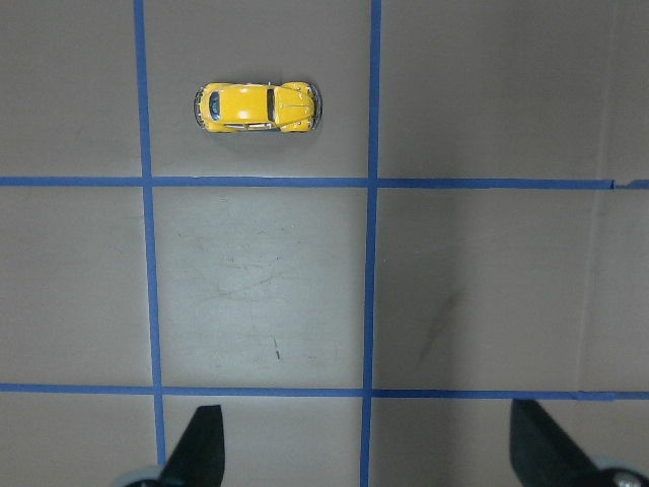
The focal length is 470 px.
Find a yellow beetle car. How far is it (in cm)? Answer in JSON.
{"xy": [226, 107], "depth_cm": 45.2}
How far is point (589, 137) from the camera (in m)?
0.489
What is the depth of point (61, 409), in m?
0.548
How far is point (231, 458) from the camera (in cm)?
55.5
